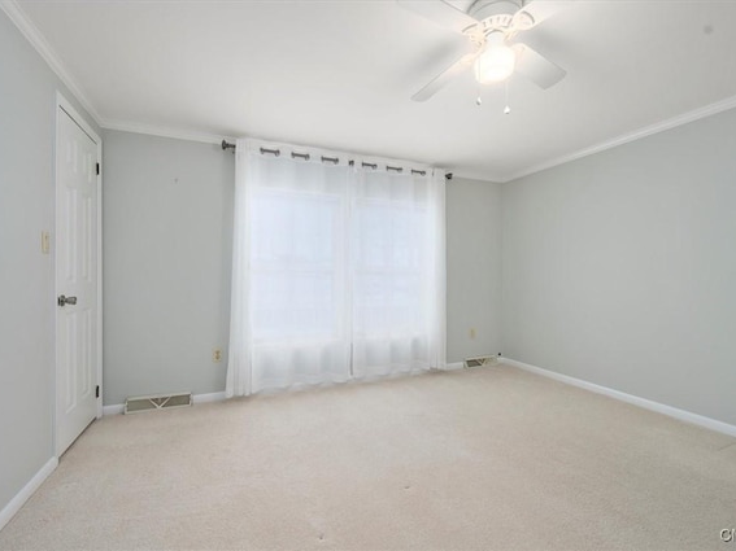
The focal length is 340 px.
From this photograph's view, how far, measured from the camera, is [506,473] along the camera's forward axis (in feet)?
6.41

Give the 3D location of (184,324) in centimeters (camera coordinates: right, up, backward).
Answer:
(-163, -44, -296)

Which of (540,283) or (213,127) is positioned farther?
(540,283)

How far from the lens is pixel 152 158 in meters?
2.85

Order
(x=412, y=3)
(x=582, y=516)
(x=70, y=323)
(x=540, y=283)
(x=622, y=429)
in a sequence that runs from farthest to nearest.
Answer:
(x=540, y=283)
(x=622, y=429)
(x=70, y=323)
(x=582, y=516)
(x=412, y=3)

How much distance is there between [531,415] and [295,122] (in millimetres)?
3092

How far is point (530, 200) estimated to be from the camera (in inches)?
163

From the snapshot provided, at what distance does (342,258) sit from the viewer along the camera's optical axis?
348 cm

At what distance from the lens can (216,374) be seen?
3.06m

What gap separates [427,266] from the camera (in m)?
3.94

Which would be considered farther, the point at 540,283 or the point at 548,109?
the point at 540,283

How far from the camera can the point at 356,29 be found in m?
1.74

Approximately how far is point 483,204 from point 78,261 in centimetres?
417

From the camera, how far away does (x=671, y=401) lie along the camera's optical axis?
286 cm

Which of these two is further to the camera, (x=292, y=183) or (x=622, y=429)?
(x=292, y=183)

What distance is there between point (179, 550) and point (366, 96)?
2713mm

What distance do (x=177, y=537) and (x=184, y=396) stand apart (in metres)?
1.69

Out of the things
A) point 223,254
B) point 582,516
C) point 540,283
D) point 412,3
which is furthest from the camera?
point 540,283

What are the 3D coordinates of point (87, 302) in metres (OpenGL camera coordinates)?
(-2.05, -0.20, -2.40)

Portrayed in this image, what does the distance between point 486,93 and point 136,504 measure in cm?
318

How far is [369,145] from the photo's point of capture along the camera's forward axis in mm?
3369

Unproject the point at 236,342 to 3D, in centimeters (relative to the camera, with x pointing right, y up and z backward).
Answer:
(-119, -61, -302)

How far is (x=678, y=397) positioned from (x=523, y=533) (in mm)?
2244
